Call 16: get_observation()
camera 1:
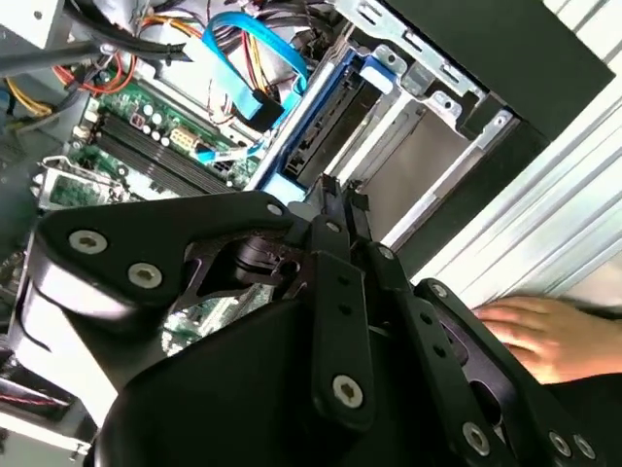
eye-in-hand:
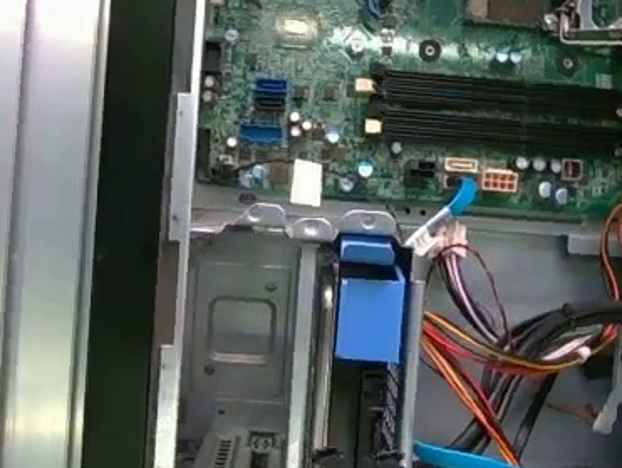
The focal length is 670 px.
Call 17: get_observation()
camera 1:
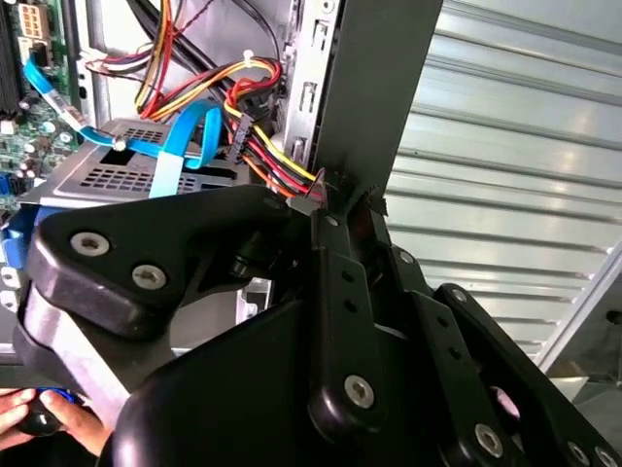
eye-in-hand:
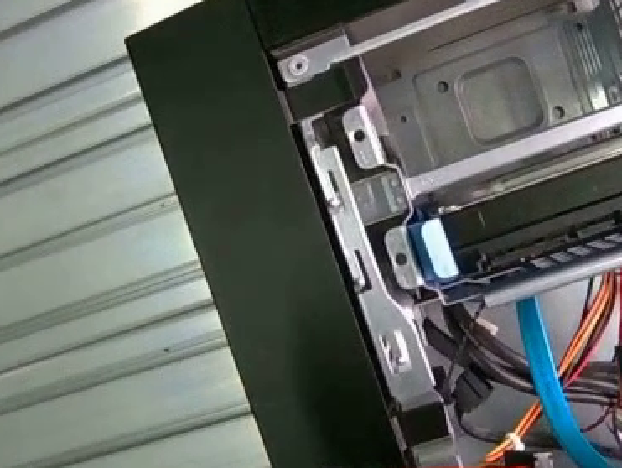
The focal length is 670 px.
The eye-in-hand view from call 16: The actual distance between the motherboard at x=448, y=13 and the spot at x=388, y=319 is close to 20.5 centimeters.
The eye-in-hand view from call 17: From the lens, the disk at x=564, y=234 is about 18.0 centimeters away.
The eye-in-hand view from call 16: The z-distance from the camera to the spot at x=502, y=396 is 31.1 centimeters.
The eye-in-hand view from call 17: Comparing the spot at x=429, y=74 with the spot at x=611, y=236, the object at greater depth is the spot at x=429, y=74.
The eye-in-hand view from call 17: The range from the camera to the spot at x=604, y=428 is 32.1 centimeters.
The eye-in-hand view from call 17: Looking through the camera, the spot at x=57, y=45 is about 36.3 centimeters away.
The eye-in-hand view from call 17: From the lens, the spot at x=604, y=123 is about 17.6 centimeters away.
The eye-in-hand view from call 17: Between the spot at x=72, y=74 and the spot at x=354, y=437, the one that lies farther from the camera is the spot at x=72, y=74.
